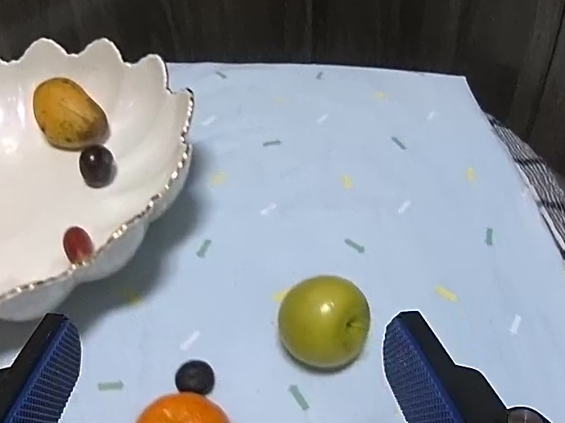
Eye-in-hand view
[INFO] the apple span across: 1.8 in
